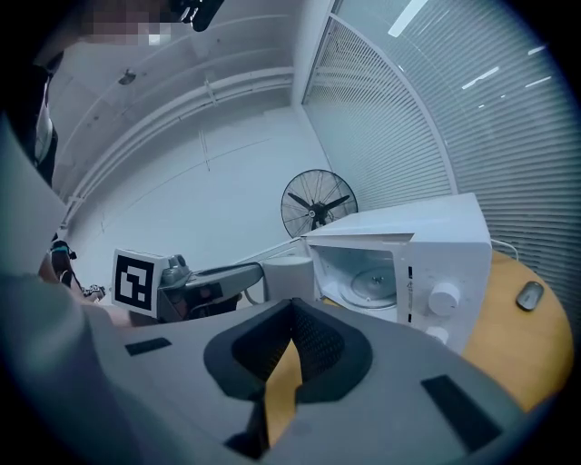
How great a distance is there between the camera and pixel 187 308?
0.13 metres

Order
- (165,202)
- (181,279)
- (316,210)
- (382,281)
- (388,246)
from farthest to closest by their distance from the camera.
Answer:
(165,202) > (316,210) > (382,281) > (388,246) > (181,279)

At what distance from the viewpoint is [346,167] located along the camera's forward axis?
114.9 cm

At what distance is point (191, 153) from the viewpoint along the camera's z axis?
1.45 metres

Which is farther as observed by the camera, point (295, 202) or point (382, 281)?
point (295, 202)

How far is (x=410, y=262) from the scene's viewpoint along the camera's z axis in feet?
0.56

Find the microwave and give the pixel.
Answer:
(409, 258)

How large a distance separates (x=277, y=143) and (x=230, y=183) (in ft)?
2.56

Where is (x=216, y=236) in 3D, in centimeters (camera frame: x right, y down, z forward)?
(-90.0, 5.1, 153.3)

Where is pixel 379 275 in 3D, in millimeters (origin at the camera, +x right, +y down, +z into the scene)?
(295, 146, 407)

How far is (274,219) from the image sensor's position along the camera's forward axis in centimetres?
159.8

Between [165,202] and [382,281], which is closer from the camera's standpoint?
[382,281]

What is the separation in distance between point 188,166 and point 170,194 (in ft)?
1.45

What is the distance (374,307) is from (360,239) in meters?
0.20

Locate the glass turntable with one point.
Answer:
(374, 283)

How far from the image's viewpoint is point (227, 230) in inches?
60.92

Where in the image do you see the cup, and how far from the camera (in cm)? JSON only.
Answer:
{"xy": [289, 272], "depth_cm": 18.6}

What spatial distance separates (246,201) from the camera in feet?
5.12

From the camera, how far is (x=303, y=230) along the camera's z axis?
4.609 ft

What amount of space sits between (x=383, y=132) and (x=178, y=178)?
2199 mm
